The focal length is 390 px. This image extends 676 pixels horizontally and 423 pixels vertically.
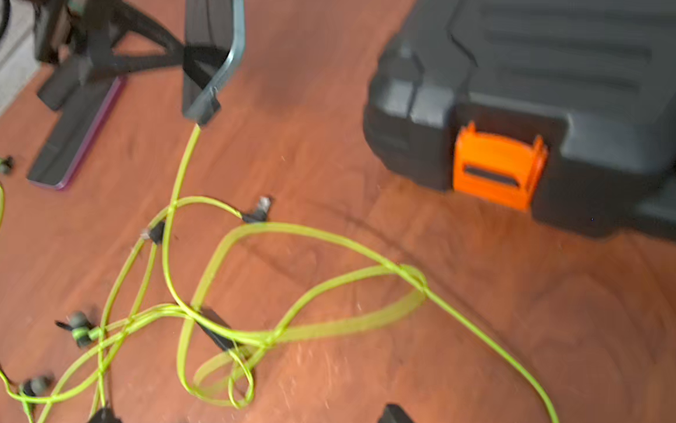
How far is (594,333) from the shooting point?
0.212 metres

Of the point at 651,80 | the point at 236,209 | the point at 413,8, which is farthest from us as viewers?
the point at 236,209

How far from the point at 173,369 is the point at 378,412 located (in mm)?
129

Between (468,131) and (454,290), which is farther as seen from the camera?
(454,290)

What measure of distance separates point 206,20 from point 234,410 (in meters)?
0.232

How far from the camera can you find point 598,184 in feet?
0.604

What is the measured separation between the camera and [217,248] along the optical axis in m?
0.274

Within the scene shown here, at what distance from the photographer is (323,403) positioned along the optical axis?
21.8cm

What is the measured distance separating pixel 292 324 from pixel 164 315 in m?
0.095

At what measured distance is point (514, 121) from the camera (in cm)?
18.9

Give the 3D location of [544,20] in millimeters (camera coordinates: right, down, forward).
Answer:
(88, -79, 199)

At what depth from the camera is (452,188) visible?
241mm

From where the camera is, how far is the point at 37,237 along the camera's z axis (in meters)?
0.323

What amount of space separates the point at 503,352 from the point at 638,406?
4.9 cm

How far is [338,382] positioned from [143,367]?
0.436 feet

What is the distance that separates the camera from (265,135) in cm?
30.8

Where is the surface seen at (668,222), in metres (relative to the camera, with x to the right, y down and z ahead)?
(0.122, 0.004, 0.184)

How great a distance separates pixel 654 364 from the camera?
8.03 inches

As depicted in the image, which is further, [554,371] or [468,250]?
[468,250]

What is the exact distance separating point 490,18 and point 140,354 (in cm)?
27.6

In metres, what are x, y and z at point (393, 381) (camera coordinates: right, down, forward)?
(0.026, 0.082, 0.217)

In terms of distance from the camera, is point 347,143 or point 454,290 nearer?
point 454,290

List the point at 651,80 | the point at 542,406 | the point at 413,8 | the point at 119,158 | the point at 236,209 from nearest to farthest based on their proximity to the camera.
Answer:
the point at 651,80 → the point at 542,406 → the point at 413,8 → the point at 236,209 → the point at 119,158
